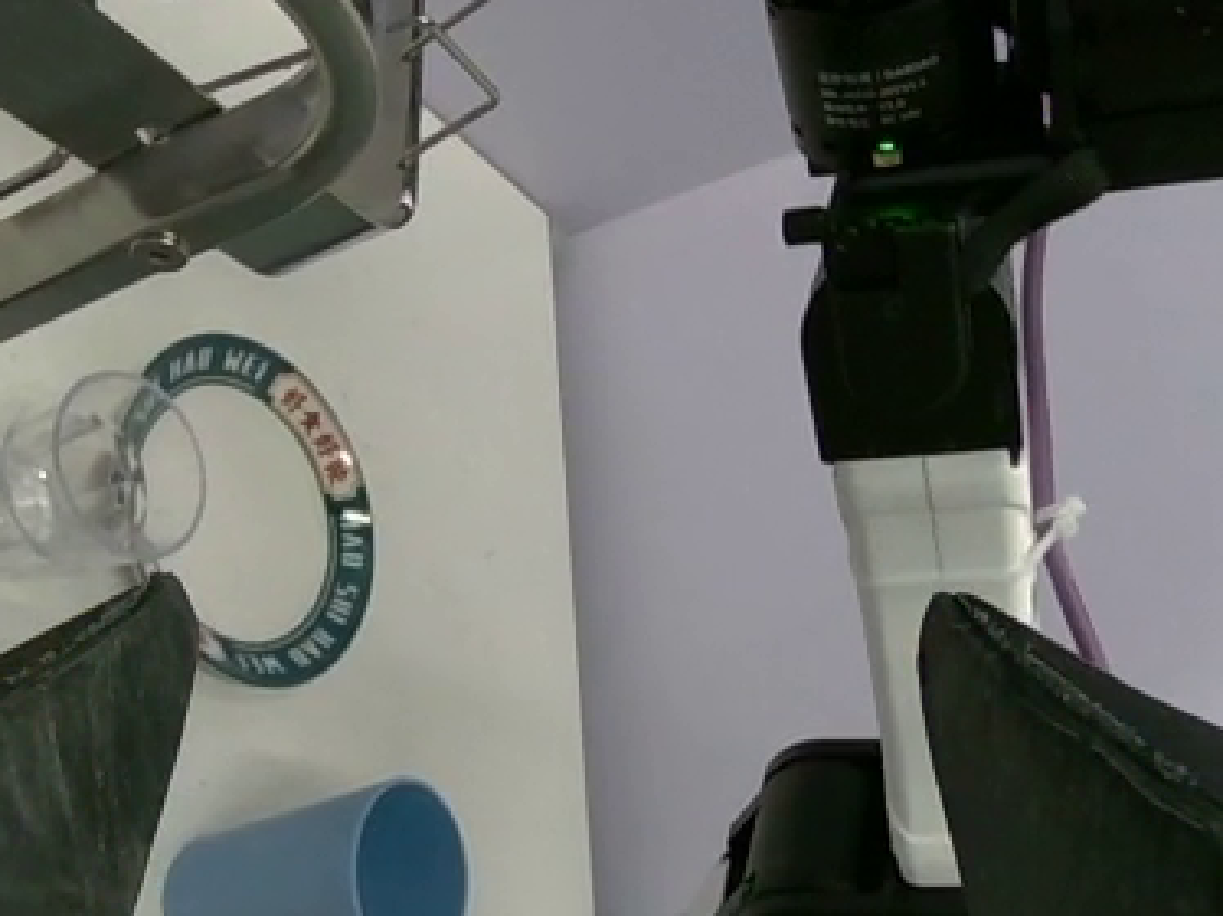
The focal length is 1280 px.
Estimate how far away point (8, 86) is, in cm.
22.2
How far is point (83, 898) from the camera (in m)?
0.119
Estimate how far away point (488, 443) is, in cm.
99.4
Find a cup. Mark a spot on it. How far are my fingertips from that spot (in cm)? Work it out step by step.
Where the fingertips would meet: pixel (552, 612), depth ≈ 14.9 cm
Cup: pixel (351, 884), depth ≈ 54.5 cm
Ahead = object depth - fingertip depth = 54.5 - 14.9 = 39.6 cm
Right of the fingertips ≈ -10.2 cm
Down from the fingertips ≈ 16.4 cm
Total distance = √(ahead² + right² + down²) = √(39.6² + (-10.2)² + 16.4²) = 44.1 cm
